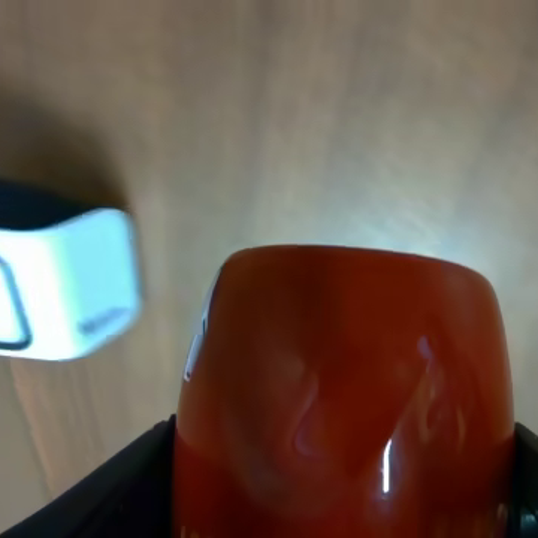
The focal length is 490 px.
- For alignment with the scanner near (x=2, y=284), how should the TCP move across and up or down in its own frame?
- 17.8 cm to the left, 4.1 cm down
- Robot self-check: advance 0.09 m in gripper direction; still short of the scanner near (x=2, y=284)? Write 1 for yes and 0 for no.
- 1
